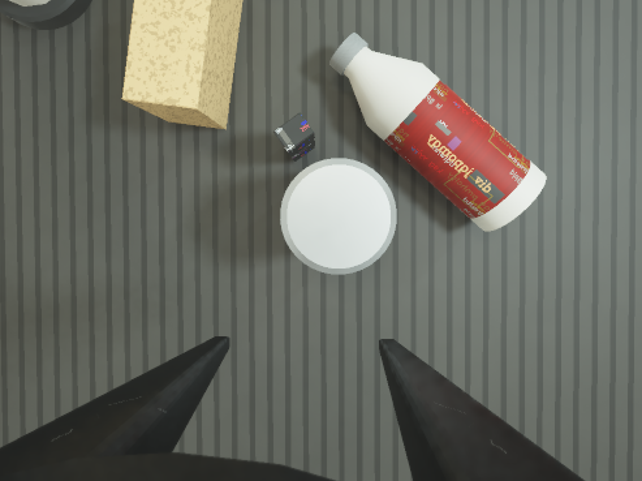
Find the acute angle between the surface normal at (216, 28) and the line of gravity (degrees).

90

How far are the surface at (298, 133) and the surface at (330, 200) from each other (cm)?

5.9

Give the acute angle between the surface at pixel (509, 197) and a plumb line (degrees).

76

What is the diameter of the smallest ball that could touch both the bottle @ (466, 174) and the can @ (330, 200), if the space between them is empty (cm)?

3.3

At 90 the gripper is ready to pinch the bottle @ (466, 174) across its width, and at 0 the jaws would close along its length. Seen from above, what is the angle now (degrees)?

42

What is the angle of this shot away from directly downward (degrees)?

6

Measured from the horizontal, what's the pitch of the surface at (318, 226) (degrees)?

0

